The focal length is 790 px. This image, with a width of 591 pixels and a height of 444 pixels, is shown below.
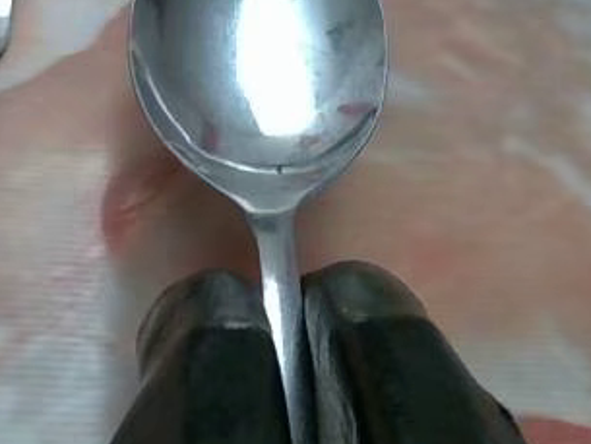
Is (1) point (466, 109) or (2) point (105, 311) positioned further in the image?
(1) point (466, 109)

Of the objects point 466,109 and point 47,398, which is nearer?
point 47,398

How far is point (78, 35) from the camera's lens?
158 mm

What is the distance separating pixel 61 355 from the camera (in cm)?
11.6

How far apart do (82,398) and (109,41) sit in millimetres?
78

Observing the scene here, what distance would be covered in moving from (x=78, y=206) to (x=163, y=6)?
0.119 ft

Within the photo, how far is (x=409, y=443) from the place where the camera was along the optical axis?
0.064m

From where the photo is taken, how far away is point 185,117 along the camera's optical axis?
4.99 inches

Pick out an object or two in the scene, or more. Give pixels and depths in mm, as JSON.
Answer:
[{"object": "steel spoon", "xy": [262, 18], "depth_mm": 126}]

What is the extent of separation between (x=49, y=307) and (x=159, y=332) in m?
0.032

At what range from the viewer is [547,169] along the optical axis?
176 mm

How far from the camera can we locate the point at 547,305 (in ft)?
0.504

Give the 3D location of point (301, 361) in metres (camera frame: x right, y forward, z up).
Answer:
(0.001, 0.106, -0.019)

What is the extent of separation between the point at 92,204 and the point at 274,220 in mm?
35

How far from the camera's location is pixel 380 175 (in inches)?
6.26

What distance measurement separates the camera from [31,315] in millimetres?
119

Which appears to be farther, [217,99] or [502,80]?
[502,80]

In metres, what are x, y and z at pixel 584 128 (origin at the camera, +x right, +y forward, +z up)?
(0.063, 0.188, 0.020)
